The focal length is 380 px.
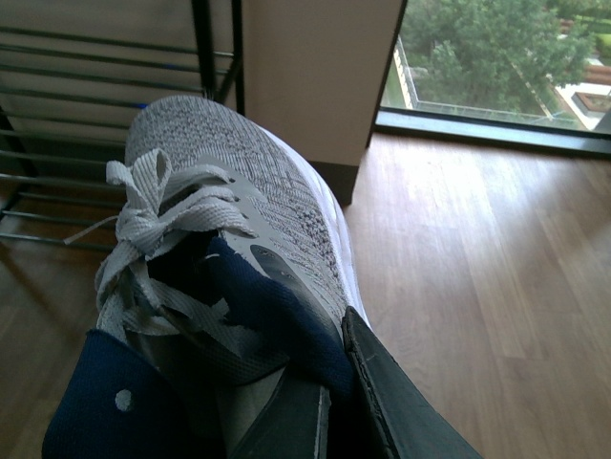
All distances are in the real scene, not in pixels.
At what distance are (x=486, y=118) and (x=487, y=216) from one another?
0.357 meters

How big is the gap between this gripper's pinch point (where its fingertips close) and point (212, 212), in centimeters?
4.5

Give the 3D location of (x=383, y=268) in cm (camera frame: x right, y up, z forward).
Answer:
(15.9, -7.0, 78.2)

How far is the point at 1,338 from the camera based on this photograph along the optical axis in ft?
2.066

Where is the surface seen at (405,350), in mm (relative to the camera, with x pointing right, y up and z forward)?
(175, -205, 668)

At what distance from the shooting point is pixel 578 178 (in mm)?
1068

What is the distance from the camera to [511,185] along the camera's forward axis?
1.006 m

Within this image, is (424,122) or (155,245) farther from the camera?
(424,122)

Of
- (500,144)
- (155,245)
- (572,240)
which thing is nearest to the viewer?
(155,245)

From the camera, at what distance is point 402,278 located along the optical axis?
768mm

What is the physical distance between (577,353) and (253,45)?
2.521 feet

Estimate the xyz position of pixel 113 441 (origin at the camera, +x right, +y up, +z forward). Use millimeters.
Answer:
(-51, -55, 100)

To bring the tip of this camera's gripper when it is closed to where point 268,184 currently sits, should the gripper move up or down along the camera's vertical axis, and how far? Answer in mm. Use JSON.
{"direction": "up", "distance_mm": 42}

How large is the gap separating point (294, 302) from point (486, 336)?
2.391 feet

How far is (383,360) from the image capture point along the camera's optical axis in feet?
0.247

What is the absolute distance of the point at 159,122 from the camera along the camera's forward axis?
0.182 metres

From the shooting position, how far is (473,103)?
1068 mm

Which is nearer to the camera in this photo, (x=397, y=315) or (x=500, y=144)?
(x=397, y=315)

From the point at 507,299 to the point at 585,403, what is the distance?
207mm

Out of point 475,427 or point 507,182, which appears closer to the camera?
point 475,427

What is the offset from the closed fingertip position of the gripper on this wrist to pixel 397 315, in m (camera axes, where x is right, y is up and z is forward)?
(0.164, -0.129, 0.612)

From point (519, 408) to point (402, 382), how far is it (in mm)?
691

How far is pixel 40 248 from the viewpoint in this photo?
0.750 metres

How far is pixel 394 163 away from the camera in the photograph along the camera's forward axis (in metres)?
1.019

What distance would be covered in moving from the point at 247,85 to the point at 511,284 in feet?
2.121

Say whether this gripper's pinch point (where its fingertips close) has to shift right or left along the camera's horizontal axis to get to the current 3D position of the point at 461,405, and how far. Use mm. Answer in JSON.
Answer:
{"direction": "right", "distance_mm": 245}

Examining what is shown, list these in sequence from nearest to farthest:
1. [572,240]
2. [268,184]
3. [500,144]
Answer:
[268,184], [572,240], [500,144]
